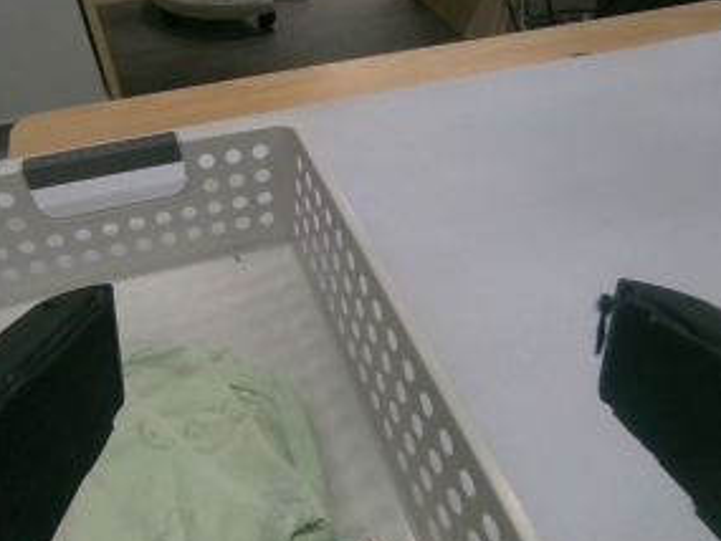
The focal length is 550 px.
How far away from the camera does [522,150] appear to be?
0.426 meters

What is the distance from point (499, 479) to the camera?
0.171 meters

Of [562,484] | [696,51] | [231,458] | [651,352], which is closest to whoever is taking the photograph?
[651,352]

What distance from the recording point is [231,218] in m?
0.316

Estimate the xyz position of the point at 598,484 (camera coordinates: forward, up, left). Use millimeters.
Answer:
(257, -96, -106)

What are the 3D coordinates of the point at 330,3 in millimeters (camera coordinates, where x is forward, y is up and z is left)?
(1965, 957, 112)

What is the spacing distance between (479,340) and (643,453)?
9.1 cm

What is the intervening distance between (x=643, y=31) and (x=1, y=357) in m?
0.704

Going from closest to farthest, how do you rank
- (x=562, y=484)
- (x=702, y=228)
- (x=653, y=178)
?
(x=562, y=484)
(x=702, y=228)
(x=653, y=178)

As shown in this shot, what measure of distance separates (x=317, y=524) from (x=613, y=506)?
0.136 m

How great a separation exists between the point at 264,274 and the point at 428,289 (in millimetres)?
97

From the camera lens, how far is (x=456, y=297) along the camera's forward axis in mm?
325

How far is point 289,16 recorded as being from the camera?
189.1 cm

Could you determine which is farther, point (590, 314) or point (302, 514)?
point (590, 314)

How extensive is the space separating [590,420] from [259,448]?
161 millimetres

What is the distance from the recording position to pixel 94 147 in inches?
10.51

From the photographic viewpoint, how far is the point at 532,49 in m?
0.581

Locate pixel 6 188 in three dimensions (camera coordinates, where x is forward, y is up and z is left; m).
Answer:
(0.253, 0.041, 0.175)

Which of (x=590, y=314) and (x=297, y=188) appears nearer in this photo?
(x=297, y=188)

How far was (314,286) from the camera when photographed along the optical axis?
312mm

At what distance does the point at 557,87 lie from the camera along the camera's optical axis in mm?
491

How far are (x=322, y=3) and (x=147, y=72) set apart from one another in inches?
28.07

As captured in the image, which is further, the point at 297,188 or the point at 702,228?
the point at 702,228
